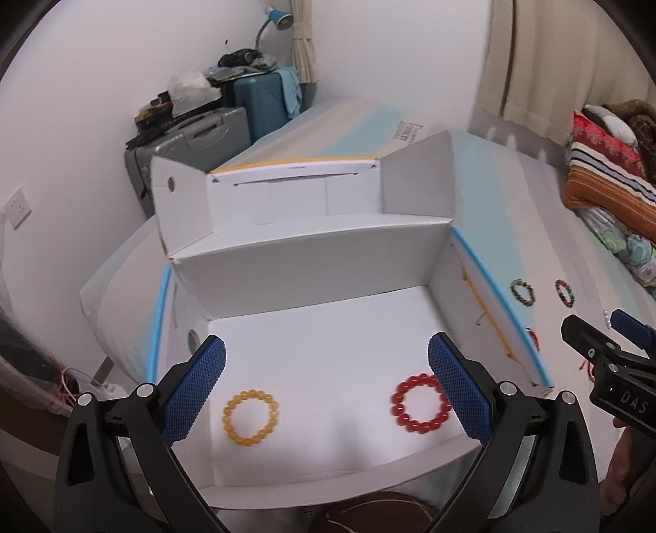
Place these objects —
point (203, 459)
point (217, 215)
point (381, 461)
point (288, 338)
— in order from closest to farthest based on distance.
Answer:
1. point (203, 459)
2. point (381, 461)
3. point (288, 338)
4. point (217, 215)

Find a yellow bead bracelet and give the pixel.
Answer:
[226,415]

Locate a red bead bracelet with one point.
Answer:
[397,406]

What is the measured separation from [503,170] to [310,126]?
773 millimetres

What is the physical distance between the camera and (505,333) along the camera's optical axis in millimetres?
208

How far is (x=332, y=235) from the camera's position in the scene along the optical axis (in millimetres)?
265

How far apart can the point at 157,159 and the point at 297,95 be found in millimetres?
1067

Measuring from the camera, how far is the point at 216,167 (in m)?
0.782

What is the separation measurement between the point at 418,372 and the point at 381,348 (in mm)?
58

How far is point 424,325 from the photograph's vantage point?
32.3cm

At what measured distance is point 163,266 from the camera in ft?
1.253

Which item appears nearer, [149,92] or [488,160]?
[149,92]

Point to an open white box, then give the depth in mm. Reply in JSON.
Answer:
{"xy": [320, 266], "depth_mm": 293}

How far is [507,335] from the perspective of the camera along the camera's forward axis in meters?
0.205

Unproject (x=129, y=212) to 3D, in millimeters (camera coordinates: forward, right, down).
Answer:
(721, -742, -218)

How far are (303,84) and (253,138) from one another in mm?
486

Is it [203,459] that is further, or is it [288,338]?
[288,338]

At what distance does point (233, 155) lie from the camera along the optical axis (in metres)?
0.839

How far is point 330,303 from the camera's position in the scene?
0.347m

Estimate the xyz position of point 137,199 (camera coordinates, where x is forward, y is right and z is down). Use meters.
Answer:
(0.735, -0.717, -0.269)
